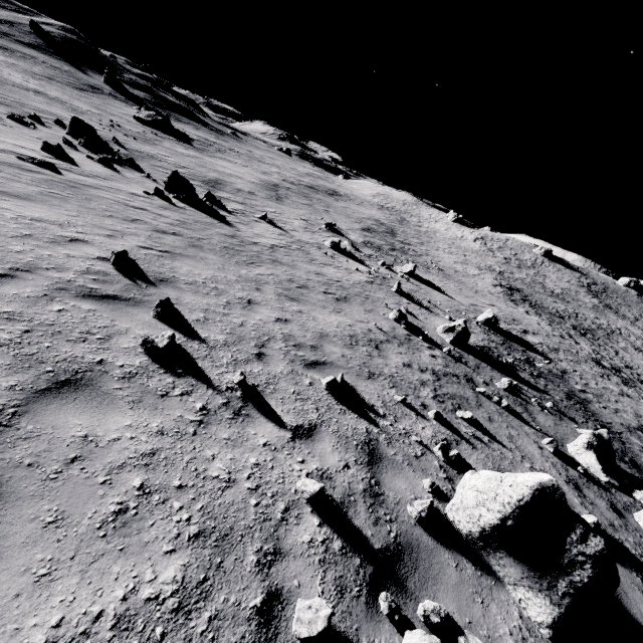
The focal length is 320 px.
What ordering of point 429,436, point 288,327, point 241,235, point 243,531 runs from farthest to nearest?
point 241,235 → point 288,327 → point 429,436 → point 243,531

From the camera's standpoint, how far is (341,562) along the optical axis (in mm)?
3158

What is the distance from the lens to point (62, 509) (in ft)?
8.23

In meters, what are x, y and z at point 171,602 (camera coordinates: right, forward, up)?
(-1.08, 2.30, -2.01)

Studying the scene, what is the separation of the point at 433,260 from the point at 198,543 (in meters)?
41.1

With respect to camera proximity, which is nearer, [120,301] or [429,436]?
[120,301]

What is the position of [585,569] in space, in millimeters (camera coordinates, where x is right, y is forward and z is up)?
(2932, 3574, -2753)

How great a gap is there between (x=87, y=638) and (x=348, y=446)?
3.45 metres

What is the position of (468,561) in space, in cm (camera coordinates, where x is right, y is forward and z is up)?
(183, 399, -298)

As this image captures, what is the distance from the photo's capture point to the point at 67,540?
236 centimetres

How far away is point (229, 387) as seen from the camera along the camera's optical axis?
4.90 metres

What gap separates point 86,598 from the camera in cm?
212

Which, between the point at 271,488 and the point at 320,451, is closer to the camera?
the point at 271,488

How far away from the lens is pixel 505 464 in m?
7.00

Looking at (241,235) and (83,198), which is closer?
(83,198)

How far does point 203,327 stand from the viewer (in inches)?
247

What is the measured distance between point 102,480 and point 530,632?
4.73 meters

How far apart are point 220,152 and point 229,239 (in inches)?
1904

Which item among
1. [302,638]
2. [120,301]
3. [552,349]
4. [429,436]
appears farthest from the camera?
[552,349]

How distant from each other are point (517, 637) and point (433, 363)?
27.3 feet

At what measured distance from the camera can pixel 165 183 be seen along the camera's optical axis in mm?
18469

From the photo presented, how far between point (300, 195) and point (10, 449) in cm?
4641

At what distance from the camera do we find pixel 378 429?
5746 millimetres
